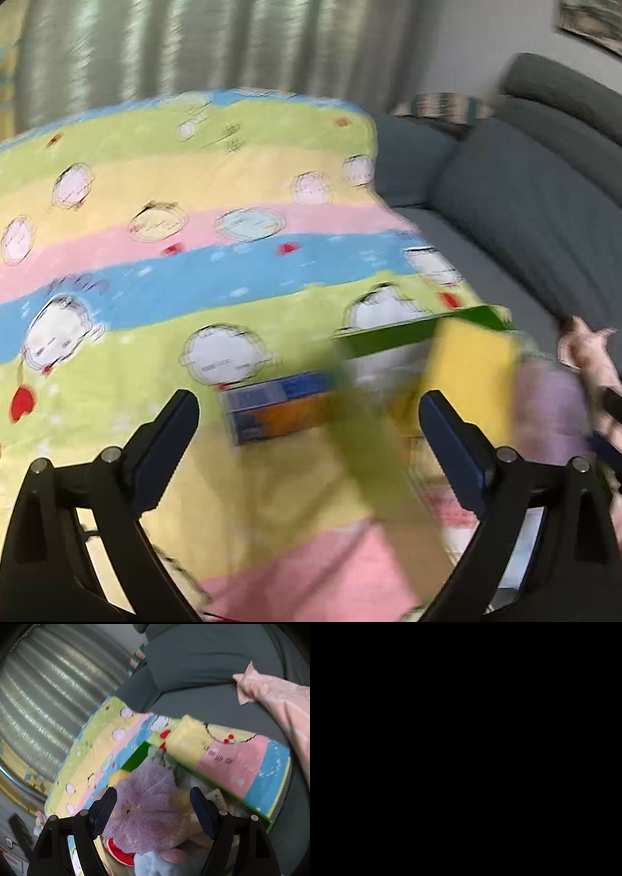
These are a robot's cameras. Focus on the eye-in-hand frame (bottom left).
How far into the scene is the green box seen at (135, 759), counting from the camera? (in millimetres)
271 millimetres from the camera.
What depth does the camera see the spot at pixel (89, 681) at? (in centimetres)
81.9 centimetres, roughly.
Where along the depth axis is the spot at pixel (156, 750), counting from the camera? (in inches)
Its depth is about 8.2 inches.
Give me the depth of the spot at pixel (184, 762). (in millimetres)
Depth: 266 millimetres.
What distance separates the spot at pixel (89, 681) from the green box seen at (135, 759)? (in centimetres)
They're about 104.7 centimetres apart.
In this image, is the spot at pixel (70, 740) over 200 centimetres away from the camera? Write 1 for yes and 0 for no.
0
